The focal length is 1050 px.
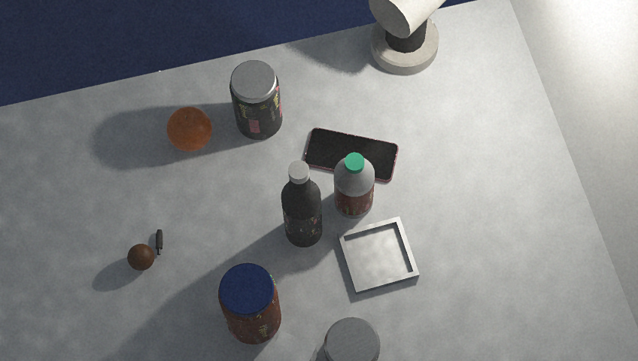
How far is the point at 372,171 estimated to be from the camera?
5.297 feet

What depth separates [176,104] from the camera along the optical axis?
179.8cm

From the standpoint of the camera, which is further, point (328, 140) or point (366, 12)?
point (366, 12)

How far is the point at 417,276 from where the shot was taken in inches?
65.04

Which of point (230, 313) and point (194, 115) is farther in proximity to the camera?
point (194, 115)

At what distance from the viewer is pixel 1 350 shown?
5.327 feet

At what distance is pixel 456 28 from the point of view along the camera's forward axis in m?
1.85

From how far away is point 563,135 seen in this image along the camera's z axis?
175.2cm

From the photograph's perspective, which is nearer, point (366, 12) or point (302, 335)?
point (302, 335)

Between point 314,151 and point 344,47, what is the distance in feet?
0.70

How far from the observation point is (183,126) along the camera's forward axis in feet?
5.59

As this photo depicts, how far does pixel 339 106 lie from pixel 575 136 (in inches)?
15.50

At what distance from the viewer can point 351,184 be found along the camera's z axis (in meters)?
1.60

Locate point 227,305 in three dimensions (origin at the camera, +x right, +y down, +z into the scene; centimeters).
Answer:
(-13.0, 17.8, 149.2)

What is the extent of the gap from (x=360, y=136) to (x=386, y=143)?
0.150 feet

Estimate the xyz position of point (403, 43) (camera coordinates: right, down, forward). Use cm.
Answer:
(14.2, -22.9, 176.4)

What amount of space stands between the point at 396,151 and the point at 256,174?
0.767 feet
